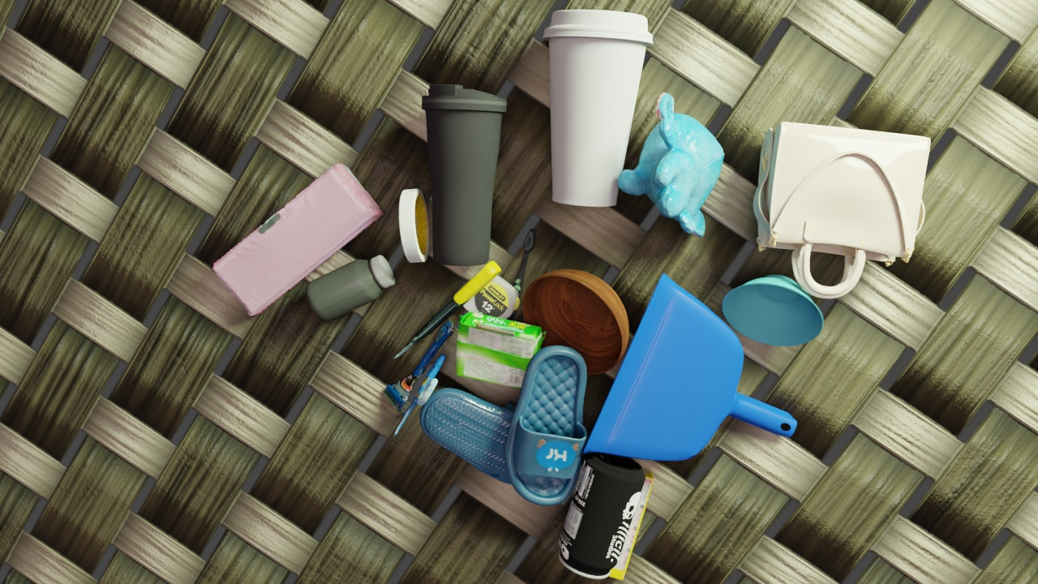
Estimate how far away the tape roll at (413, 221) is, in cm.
95.5
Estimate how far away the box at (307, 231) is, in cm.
100.4
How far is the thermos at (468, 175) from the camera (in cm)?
94.4
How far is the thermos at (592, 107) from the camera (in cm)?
91.2
